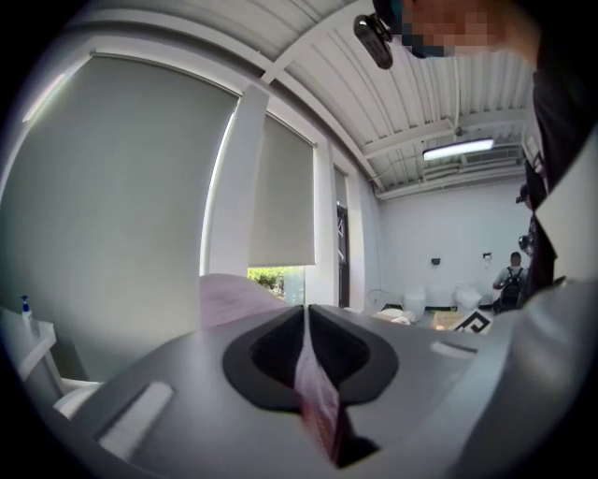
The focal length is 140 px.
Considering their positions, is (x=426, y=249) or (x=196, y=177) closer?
(x=196, y=177)

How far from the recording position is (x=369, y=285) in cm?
199.5

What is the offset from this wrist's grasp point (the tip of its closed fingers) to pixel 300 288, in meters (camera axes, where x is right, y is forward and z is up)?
(-0.030, 1.368, -0.481)

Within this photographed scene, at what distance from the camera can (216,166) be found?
0.752m

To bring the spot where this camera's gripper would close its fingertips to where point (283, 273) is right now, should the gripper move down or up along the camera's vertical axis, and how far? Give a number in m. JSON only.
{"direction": "down", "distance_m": 0.279}

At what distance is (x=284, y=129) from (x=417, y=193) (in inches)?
118.85

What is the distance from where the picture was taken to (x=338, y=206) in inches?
77.71

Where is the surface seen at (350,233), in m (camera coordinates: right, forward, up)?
(0.732, 2.064, 0.090)

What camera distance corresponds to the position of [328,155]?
143.3cm

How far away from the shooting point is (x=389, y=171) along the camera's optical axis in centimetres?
243.7

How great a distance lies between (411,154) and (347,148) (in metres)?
1.201

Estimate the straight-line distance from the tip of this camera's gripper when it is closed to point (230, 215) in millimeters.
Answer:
703

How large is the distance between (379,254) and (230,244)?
2.676 meters

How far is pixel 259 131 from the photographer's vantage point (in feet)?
2.754

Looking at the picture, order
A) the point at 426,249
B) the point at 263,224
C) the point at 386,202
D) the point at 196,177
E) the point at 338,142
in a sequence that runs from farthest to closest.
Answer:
1. the point at 386,202
2. the point at 426,249
3. the point at 338,142
4. the point at 263,224
5. the point at 196,177

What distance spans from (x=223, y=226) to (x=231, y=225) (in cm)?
4.0

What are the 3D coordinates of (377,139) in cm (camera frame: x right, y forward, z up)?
(112.6, 172.2, 150.5)

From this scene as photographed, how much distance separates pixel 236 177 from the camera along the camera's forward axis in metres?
0.715

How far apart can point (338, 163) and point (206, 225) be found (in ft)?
6.324

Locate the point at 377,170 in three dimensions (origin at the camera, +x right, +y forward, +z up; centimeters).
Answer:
(148.4, 245.5, 136.8)

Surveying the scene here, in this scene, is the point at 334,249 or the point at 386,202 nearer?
the point at 334,249

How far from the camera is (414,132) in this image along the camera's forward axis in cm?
134.0

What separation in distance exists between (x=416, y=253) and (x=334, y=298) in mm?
2454

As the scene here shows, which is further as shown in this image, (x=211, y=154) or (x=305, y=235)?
(x=305, y=235)

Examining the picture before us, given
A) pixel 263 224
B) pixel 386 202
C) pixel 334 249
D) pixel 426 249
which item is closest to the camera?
pixel 263 224

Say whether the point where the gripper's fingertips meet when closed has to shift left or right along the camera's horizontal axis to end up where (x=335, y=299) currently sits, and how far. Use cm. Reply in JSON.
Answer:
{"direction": "right", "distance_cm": 31.1}

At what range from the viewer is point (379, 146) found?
170.4 cm
